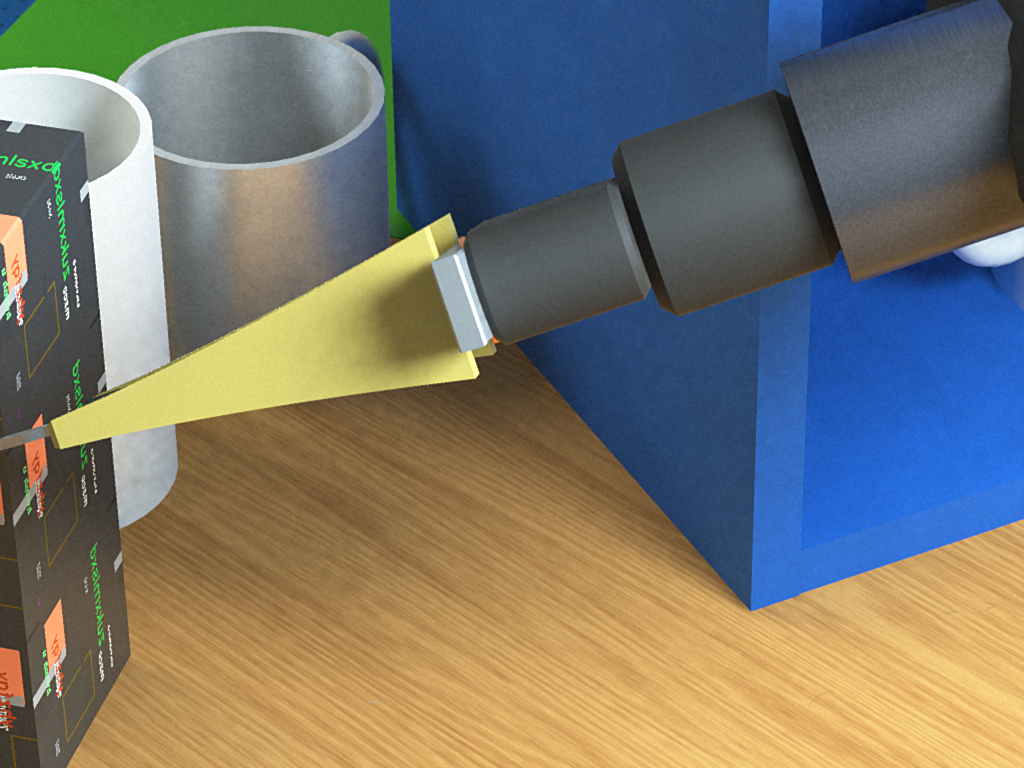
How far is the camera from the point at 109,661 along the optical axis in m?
1.02

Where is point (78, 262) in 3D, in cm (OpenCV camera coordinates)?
(-10.6, -3.0, 95.0)

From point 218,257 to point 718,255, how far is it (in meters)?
0.29

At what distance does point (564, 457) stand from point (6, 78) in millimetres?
190

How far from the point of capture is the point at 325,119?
1154mm

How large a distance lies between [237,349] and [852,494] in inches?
11.16

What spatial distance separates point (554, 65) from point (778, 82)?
0.419 ft

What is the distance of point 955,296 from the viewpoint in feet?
3.75

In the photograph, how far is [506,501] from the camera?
3.575 ft

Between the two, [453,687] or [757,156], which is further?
[453,687]

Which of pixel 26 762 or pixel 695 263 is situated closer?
pixel 695 263

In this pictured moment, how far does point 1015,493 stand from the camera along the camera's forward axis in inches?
42.20

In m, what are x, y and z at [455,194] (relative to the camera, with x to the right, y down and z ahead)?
(-0.017, -0.057, 1.162)

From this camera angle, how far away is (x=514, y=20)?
108.4 centimetres

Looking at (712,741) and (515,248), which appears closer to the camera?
(515,248)

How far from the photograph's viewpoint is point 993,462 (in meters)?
1.08

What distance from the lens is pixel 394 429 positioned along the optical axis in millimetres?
1118
